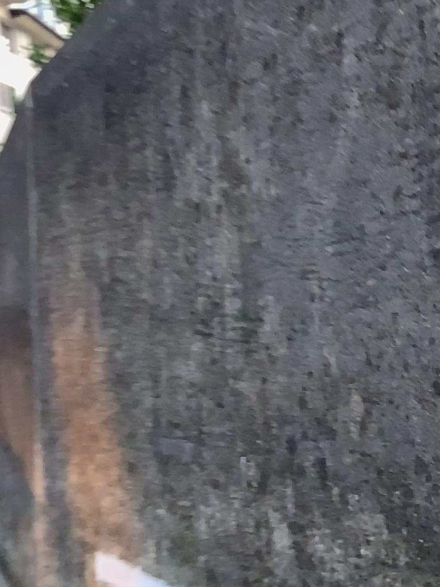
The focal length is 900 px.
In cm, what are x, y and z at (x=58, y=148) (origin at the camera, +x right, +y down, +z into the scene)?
(-76, -68, 417)

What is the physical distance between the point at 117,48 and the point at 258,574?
2069mm

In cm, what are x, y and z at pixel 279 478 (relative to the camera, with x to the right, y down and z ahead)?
(17, 52, 262)

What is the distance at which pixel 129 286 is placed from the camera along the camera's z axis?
3437 mm

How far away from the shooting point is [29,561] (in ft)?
14.8

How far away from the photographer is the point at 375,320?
7.50ft

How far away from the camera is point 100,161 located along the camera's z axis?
3.68m

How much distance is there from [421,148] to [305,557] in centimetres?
115

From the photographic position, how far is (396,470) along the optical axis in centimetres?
222

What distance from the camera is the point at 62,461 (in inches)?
158

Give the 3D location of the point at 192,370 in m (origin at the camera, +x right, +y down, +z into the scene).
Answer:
(-0.09, 0.25, 3.05)

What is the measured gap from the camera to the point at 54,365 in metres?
4.09

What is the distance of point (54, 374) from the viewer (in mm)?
4087

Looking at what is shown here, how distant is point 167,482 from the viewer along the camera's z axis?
319cm

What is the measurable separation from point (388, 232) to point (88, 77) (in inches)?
80.0
